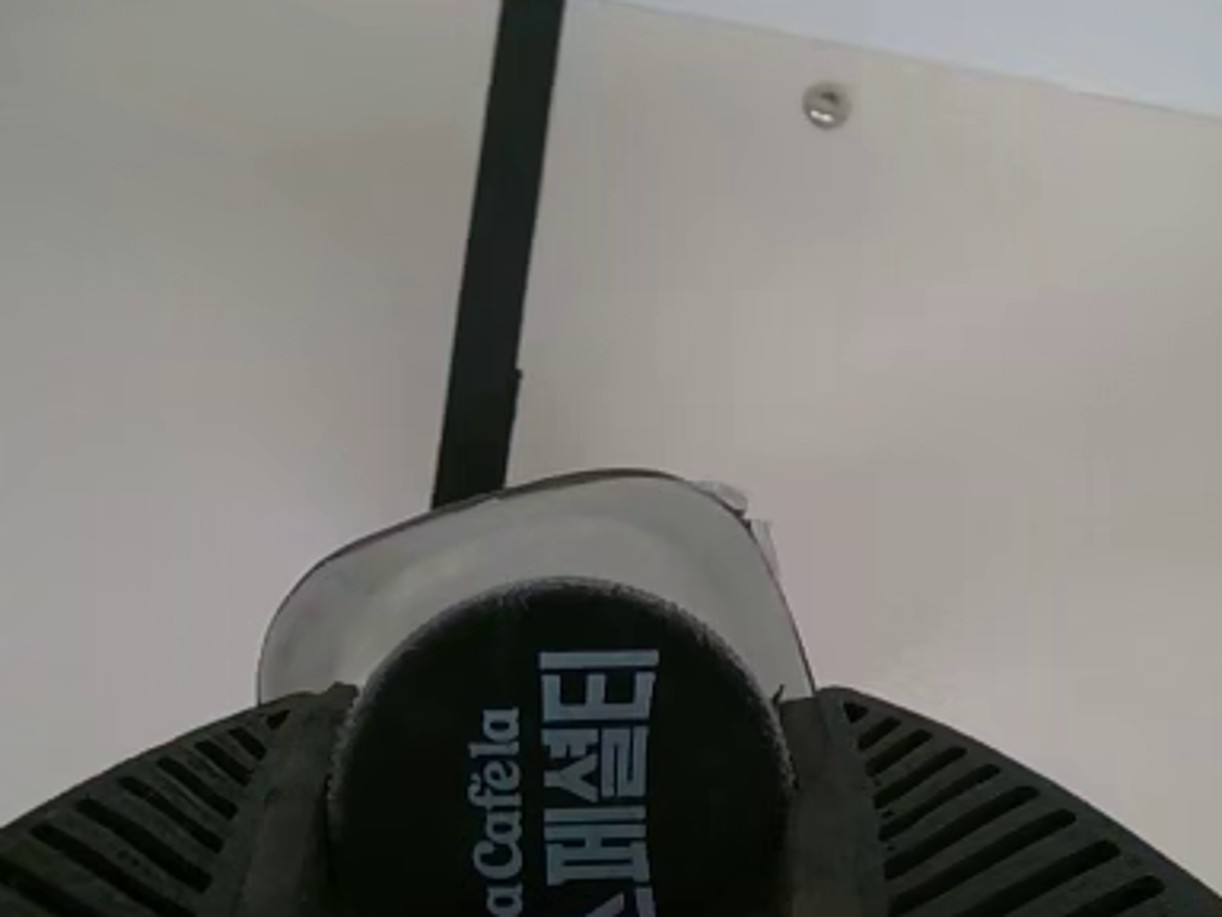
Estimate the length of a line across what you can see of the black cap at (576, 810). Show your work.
True size ~ 3.6 cm
Edges: (332, 810), (784, 810)
Size in the image = 784 - 332 = 452 px
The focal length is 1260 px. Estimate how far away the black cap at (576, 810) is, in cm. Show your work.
Distance = focal length * true size / size in the image = 1260 * 3.6 / 452 = 10.0 cm
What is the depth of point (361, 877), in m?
0.10
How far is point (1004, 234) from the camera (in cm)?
36.7
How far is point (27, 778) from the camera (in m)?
0.32
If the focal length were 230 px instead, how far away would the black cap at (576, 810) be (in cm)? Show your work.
Distance = focal length * true size / size in the image = 230 * 3.6 / 452 = 1.8 cm
